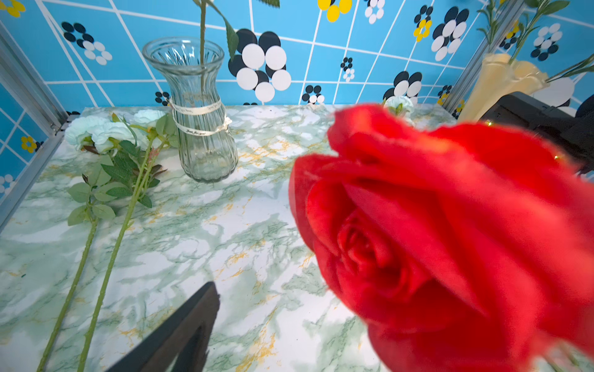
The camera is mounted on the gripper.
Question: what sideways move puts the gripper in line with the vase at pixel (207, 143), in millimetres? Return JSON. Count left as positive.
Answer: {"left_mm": 172}

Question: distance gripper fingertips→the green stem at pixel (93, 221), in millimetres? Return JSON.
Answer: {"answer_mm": 396}

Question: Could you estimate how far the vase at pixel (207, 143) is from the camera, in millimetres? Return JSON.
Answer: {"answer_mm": 358}

